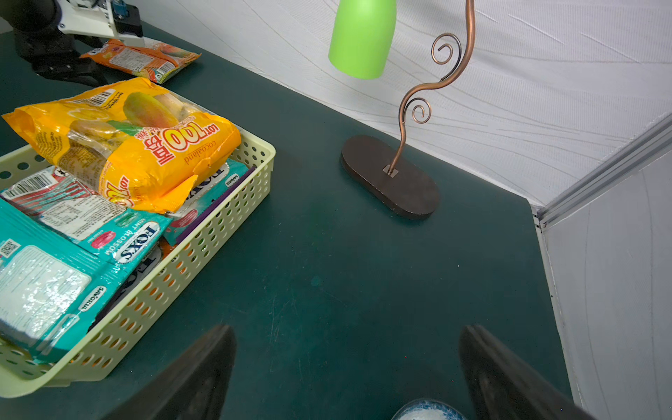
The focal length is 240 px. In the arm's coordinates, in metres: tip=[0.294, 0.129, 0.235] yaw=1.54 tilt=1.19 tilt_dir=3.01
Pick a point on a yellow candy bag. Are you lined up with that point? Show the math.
Yellow candy bag: pixel (145, 145)
Going straight down, the gripper lands at: (295, 390)
Gap right in the picture ≈ -0.192 m
Gap up in the picture ≈ 0.175 m
Picture right, in the arm's axes = (cos(yaw), sin(yaw)) = (cos(1.54), sin(1.54)) = (0.031, 1.000)
Picture up, in the arm's axes = (-sin(yaw), cos(yaw)) = (-1.000, 0.031)
Move = gap right · picture right + gap up · picture up = -0.192 · (0.031, 1.000) + 0.175 · (-1.000, 0.031) = (-0.181, -0.187) m
Goal = tip + move = (0.294, 0.129) + (-0.181, -0.187) = (0.113, -0.058) m
Distance to move = √((-0.181)² + (-0.187)²) = 0.260 m
Lined up (within 0.02 m)? 0.260 ≥ 0.02, so no
